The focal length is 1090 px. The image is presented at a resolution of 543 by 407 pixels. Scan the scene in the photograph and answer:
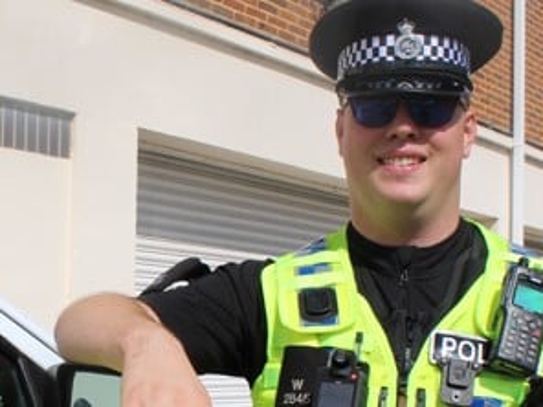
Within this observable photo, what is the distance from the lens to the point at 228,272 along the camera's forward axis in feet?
5.96

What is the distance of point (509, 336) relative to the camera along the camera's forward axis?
1.58 m

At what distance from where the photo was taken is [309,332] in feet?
5.39

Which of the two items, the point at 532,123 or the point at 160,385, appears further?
the point at 532,123

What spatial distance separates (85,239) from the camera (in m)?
5.09

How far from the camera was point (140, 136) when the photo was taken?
5.60 metres

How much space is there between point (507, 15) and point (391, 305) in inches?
301

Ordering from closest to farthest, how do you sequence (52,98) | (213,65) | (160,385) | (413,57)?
(160,385), (413,57), (52,98), (213,65)

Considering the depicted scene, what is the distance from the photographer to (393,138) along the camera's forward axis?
1.68 metres

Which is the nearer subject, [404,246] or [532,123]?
[404,246]

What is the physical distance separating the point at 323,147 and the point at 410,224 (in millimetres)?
5215

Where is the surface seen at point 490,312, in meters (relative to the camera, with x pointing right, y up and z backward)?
(0.33, -0.16, -1.64)

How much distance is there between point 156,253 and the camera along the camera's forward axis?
5.91 meters

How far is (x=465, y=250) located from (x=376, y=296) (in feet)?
0.56

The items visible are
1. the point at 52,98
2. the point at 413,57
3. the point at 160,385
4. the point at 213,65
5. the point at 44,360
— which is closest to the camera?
the point at 160,385

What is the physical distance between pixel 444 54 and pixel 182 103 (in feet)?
13.5

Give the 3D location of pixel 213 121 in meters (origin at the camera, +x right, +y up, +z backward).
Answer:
(-0.32, 0.45, -5.93)

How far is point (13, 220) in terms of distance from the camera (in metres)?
4.80

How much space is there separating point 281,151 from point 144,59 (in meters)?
1.30

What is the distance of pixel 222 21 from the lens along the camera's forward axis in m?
5.97

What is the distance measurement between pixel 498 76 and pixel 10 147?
5069 millimetres

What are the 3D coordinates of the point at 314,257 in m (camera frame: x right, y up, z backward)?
(0.07, -0.09, -1.77)
